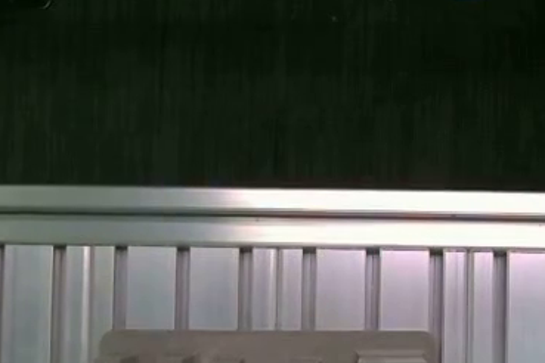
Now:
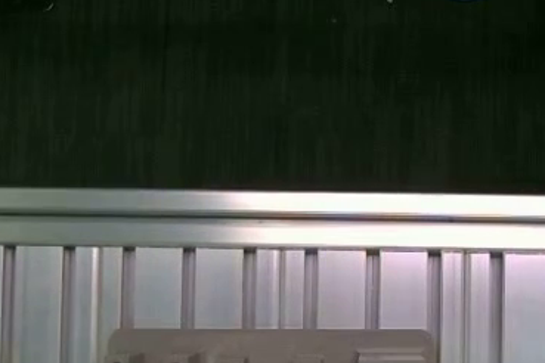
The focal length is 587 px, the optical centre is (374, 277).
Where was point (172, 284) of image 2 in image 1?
[165, 283]
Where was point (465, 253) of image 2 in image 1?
[468, 251]
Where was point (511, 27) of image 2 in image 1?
[512, 25]
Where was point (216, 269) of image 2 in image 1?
[211, 268]
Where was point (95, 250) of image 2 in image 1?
[86, 249]
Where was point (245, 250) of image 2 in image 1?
[241, 249]
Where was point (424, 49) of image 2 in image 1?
[424, 47]
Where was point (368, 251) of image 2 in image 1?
[368, 250]
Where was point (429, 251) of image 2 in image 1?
[430, 250]
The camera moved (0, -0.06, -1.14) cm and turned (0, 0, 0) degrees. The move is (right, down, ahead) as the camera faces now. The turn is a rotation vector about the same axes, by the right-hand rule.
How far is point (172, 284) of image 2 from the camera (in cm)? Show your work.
Same point in image 1: (165, 283)
Lens distortion: small
Corrected for the turn = (165, 283) rotated by (0, 0, 0) degrees = (165, 283)
Shift in x = 165 - 172 = -7 px, too small to triangulate
Depth ~ 37.6 cm
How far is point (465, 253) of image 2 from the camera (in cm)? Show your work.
Same point in image 1: (468, 251)
Lens distortion: small
Corrected for the turn = (468, 251) rotated by (0, 0, 0) degrees = (468, 251)
Shift in x = 468 - 465 = 3 px, too small to triangulate
Depth ~ 38.0 cm
